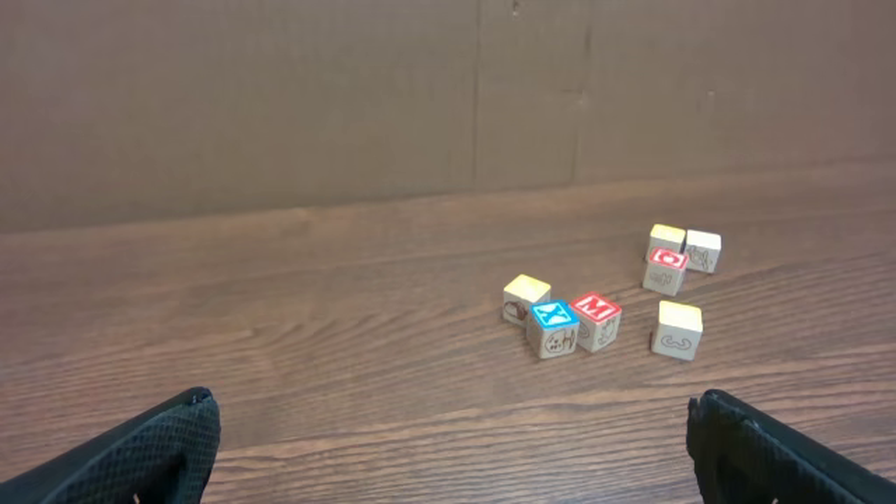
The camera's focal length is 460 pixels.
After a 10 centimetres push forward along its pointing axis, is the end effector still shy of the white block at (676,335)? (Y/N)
Y

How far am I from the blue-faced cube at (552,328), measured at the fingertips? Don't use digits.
twenty-five centimetres

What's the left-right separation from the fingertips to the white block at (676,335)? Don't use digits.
right seventeen centimetres

